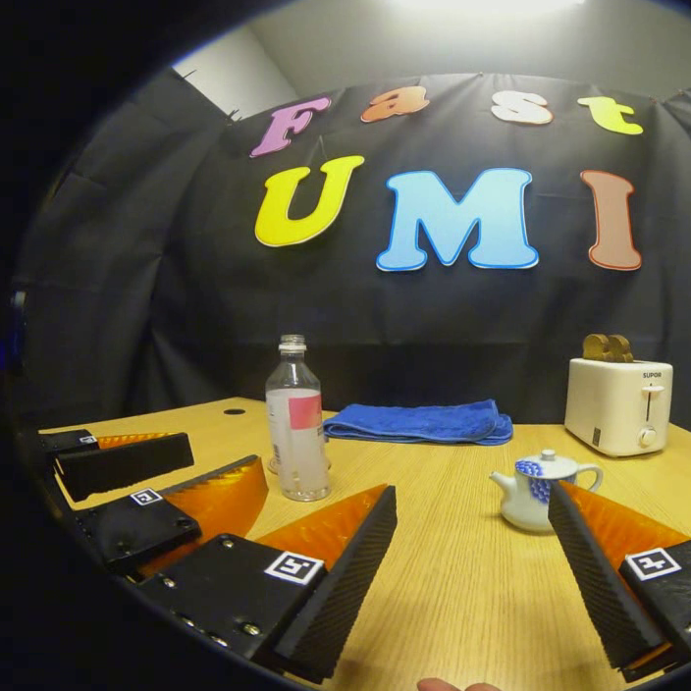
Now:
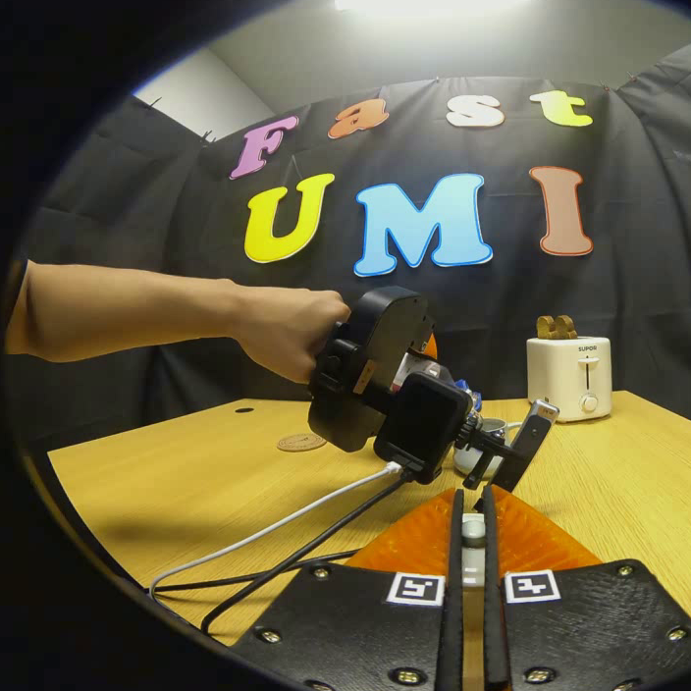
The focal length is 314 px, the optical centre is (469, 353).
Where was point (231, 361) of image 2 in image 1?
[223, 354]
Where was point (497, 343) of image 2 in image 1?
[531, 360]
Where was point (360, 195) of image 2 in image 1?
[391, 181]
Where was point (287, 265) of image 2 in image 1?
[299, 251]
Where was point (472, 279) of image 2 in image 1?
[511, 285]
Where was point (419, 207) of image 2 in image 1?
[458, 199]
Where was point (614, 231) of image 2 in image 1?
[664, 247]
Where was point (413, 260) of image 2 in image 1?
[447, 257]
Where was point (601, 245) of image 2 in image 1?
[649, 261]
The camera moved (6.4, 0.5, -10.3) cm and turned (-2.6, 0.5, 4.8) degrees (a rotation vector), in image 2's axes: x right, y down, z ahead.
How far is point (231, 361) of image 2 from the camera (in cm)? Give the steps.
Match in image 1: (223, 354)
Lens distortion: too large to triangulate
Depth by eye ≈ 73.7 cm
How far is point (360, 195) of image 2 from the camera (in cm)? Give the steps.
Match in image 1: (391, 181)
Lens distortion: too large to triangulate
Depth by eye ≈ 72.9 cm
